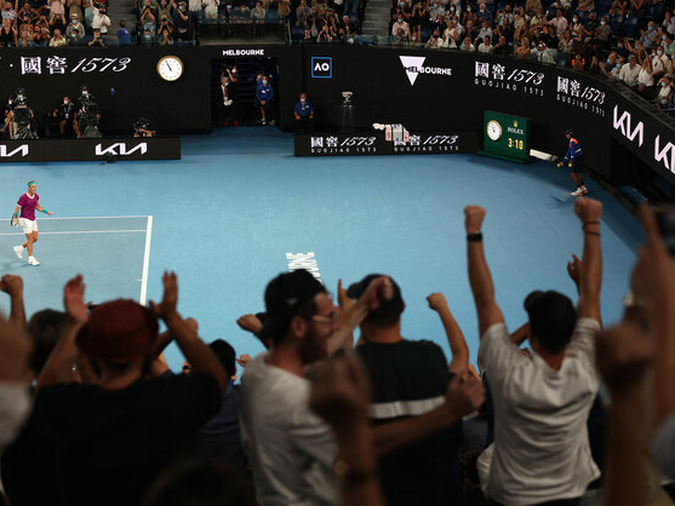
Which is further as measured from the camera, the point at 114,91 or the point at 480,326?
the point at 114,91

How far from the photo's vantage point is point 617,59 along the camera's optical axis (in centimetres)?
2586

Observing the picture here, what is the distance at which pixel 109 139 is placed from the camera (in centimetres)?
2930

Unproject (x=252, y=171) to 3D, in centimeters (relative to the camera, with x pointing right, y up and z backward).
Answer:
(-245, 237, -2826)

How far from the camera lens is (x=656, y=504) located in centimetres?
508

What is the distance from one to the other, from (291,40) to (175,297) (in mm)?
28850

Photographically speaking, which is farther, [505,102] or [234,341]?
[505,102]

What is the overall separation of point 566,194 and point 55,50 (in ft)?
56.1

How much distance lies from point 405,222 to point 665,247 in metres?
20.5

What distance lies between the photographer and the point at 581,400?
15.1 feet

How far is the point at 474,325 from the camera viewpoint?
669 inches

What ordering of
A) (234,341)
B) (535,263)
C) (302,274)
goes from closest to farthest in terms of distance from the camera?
(302,274)
(234,341)
(535,263)

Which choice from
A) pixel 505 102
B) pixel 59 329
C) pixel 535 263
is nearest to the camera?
pixel 59 329

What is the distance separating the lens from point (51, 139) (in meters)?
29.1

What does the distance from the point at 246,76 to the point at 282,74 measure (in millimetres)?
2291

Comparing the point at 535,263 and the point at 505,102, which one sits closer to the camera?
the point at 535,263

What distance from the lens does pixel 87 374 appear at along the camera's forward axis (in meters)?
5.46

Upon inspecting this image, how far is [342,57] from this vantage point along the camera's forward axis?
106ft

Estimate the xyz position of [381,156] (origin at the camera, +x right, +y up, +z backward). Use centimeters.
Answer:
(136, 299, -2996)

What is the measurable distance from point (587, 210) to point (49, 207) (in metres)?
21.5

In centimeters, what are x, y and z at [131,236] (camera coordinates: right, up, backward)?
(-461, 37, -2204)

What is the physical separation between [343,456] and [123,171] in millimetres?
26452

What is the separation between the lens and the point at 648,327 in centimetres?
269
